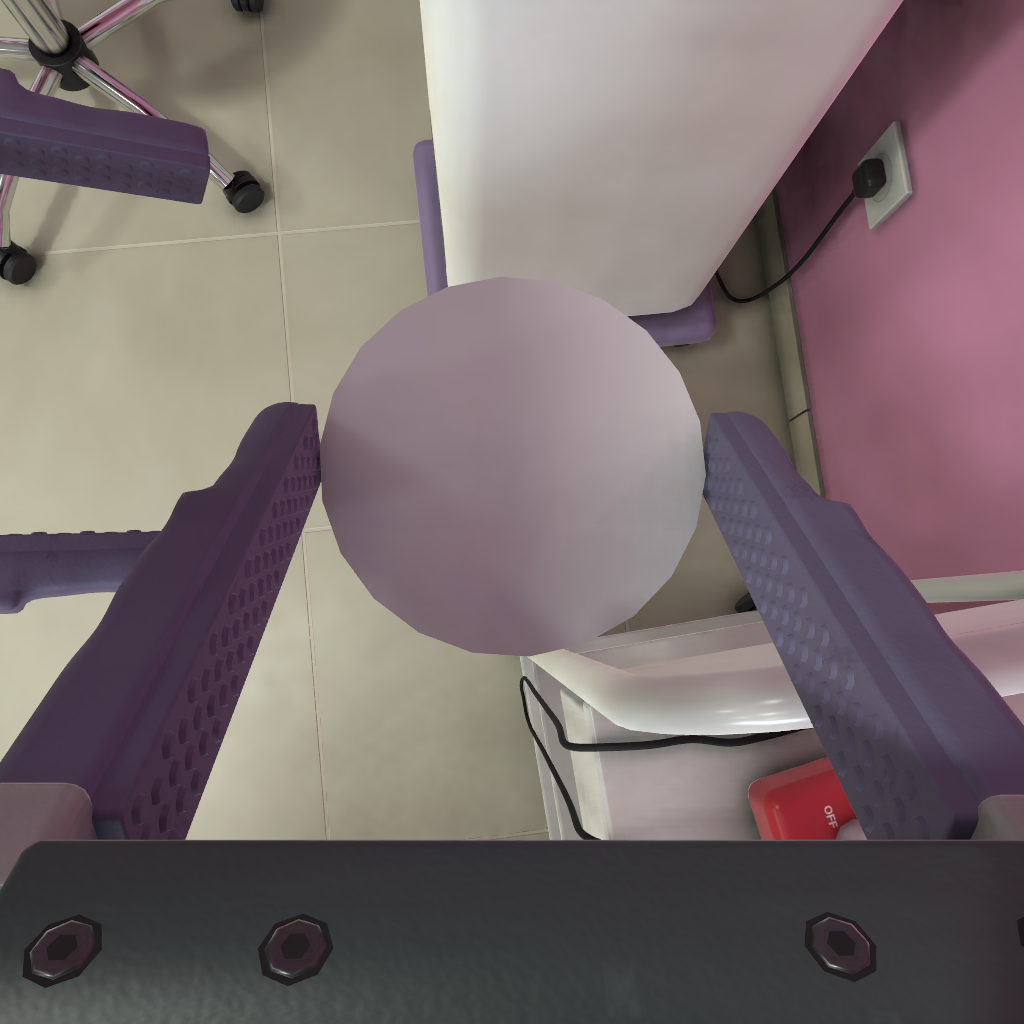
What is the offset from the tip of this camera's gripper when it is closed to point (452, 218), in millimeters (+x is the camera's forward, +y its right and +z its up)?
(629, -59, 275)

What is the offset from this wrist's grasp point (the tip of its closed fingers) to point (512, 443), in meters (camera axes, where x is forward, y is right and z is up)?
(-0.006, 0.000, 0.000)

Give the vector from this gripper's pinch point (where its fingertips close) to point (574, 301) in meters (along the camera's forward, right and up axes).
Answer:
(-0.001, 0.013, 0.029)

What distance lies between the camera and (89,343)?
1196mm

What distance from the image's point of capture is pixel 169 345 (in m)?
1.200

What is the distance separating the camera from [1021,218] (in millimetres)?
707

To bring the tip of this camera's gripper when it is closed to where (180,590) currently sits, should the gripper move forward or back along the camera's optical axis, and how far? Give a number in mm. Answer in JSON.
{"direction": "back", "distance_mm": 63}

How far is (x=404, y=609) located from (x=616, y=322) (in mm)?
72

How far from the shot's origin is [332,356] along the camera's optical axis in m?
1.209

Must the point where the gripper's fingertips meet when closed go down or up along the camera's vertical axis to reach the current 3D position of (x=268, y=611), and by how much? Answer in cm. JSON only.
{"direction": "down", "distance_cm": 2.9}

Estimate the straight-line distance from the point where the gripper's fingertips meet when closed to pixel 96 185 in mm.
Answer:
113

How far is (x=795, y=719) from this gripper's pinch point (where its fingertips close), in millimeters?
158

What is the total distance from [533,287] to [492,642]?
0.072m

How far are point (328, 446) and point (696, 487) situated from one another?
74 millimetres

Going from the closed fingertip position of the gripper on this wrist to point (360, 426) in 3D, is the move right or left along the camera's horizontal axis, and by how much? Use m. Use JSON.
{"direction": "left", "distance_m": 0.030}

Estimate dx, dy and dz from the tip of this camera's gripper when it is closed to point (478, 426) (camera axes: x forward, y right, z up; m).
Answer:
(-0.006, -0.007, 0.003)

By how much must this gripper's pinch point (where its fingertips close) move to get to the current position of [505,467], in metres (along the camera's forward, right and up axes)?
(-0.007, -0.002, -0.005)

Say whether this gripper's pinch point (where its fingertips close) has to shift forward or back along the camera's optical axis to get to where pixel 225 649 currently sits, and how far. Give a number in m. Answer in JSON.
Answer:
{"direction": "back", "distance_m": 0.062}

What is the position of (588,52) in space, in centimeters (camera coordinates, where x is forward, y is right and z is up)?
(55.6, 5.2, 31.5)

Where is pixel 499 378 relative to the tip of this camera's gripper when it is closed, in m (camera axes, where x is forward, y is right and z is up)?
(-0.004, -0.003, 0.013)
